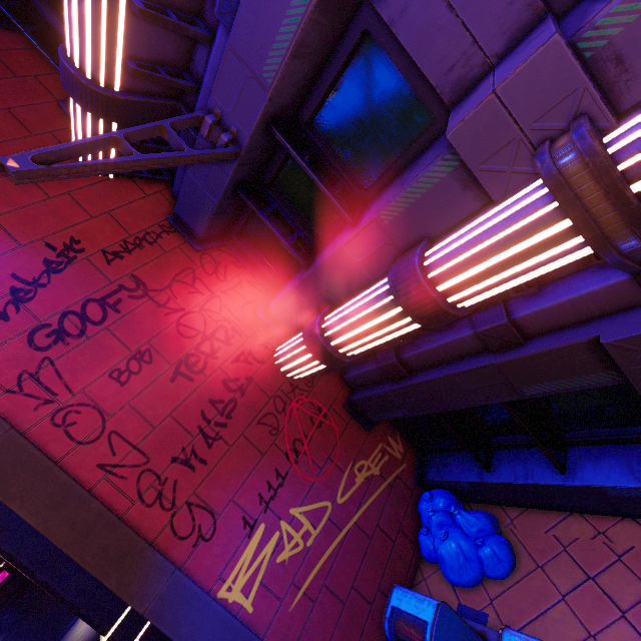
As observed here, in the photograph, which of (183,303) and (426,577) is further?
(426,577)

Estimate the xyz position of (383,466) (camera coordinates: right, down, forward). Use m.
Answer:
(1.23, 2.87, 6.30)

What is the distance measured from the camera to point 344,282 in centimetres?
452

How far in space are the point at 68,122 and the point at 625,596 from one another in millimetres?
10294

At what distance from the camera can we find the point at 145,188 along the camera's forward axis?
5.62 m

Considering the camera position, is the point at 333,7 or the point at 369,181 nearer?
the point at 333,7

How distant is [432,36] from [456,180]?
1236 millimetres

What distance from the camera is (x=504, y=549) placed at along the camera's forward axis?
4.89m

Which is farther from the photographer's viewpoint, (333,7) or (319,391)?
(319,391)

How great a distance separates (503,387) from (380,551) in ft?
12.3

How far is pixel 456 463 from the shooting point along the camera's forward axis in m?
6.21

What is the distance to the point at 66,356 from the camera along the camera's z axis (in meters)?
4.18

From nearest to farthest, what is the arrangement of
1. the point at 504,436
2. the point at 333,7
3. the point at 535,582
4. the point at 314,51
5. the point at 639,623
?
1. the point at 333,7
2. the point at 314,51
3. the point at 639,623
4. the point at 535,582
5. the point at 504,436

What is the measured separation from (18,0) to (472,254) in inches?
315

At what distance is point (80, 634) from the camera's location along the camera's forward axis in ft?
49.4

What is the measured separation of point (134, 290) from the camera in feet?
16.1

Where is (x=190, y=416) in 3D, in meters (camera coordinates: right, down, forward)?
(-1.92, 1.41, 4.73)

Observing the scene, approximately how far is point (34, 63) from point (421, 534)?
10.5m

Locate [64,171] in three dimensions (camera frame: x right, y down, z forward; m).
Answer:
(-2.30, -1.34, 2.88)

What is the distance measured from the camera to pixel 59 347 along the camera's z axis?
13.7ft

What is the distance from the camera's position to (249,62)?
3.37m

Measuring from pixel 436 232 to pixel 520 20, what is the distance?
1710 mm

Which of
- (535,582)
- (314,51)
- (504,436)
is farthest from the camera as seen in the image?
(504,436)
